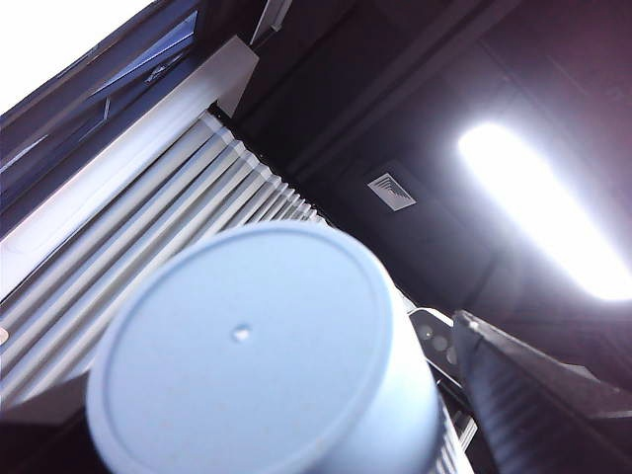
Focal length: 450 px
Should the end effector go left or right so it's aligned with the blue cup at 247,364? Left.
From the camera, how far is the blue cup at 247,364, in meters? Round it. 0.07 m.
